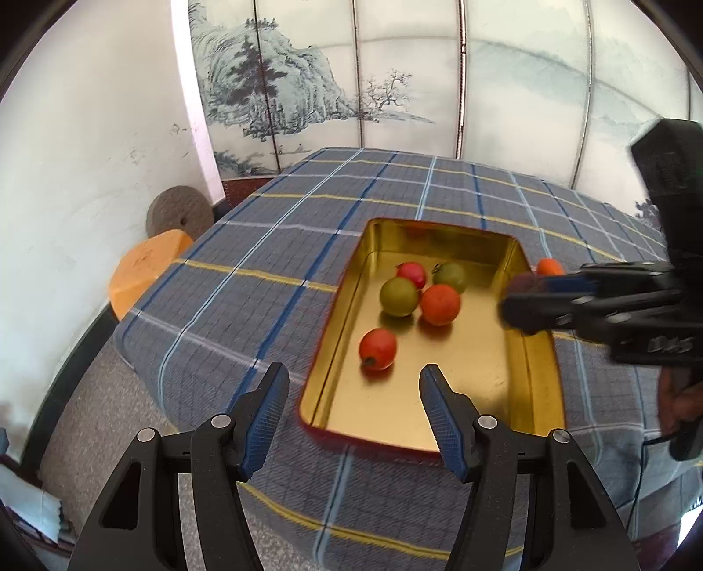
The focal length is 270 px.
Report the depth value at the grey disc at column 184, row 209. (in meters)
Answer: 1.316 m
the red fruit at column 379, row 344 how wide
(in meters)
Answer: 0.029 m
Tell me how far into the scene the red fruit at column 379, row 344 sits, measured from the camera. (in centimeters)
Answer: 20.4 cm
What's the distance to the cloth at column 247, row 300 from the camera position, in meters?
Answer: 0.286 m
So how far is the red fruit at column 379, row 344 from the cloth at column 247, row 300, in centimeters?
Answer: 16.4 cm
